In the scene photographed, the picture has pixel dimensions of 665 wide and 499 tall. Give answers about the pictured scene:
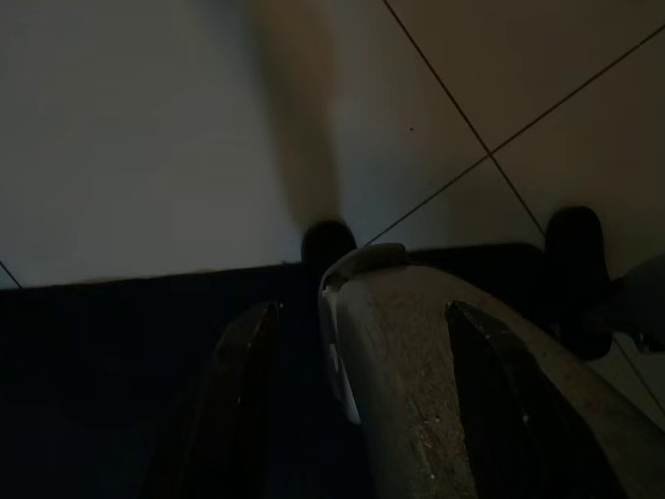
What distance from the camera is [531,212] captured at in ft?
1.955

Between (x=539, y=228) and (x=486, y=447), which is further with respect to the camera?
(x=539, y=228)

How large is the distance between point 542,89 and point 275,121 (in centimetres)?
31.2

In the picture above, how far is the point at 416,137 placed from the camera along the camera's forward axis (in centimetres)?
57.7

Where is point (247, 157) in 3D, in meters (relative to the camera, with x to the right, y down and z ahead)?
(-0.099, -0.106, 0.571)

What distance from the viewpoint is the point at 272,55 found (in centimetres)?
54.8

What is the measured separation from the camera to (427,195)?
1.928 feet

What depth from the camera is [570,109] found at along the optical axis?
0.577 meters

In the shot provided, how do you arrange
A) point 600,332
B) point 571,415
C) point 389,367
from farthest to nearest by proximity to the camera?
point 600,332 → point 389,367 → point 571,415

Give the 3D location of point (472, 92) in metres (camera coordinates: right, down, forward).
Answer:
(0.162, -0.181, 0.567)

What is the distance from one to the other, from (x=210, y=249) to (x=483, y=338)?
0.524 m

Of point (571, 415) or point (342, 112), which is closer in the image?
point (571, 415)

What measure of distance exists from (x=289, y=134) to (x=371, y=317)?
1.415 ft

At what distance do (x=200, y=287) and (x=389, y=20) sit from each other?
37.2 centimetres

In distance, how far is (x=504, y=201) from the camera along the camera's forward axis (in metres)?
0.593

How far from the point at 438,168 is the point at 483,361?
516 millimetres

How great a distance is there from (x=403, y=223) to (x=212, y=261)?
23.3 centimetres

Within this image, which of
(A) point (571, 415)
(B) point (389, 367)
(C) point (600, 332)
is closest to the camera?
(A) point (571, 415)

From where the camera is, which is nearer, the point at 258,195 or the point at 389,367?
the point at 389,367

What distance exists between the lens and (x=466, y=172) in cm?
58.5

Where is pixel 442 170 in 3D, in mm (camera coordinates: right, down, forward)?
(130, -94, 584)

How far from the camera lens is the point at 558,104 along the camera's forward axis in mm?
576

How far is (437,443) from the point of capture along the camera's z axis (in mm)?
111
